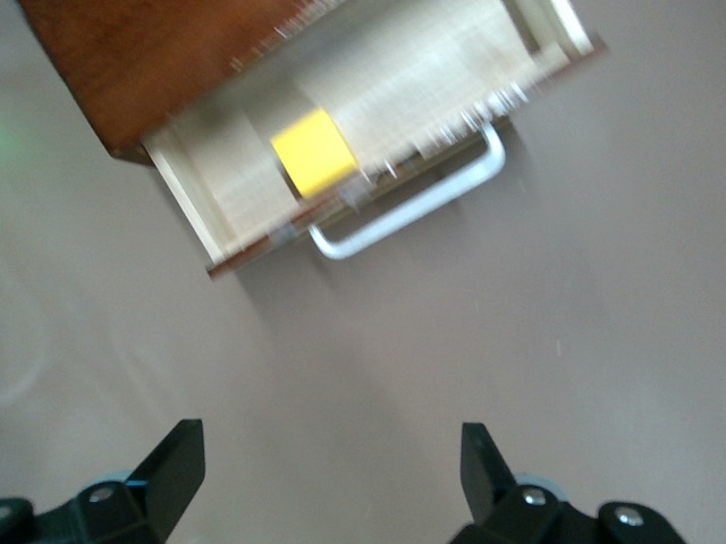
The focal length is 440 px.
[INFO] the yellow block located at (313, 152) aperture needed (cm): 5
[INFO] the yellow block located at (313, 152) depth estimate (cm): 34
